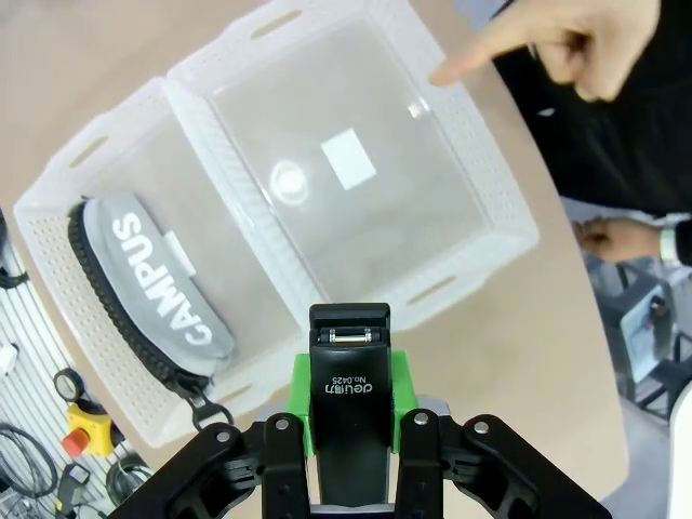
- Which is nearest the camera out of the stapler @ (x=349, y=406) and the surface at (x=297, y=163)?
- The stapler @ (x=349, y=406).
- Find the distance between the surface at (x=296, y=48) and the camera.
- 35.1 cm.
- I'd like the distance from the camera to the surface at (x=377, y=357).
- 12.1 cm.
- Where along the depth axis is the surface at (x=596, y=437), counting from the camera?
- 44.1 cm.
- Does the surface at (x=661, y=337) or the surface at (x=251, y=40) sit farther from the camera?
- The surface at (x=661, y=337).
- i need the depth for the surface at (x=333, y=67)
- 35.7 cm.
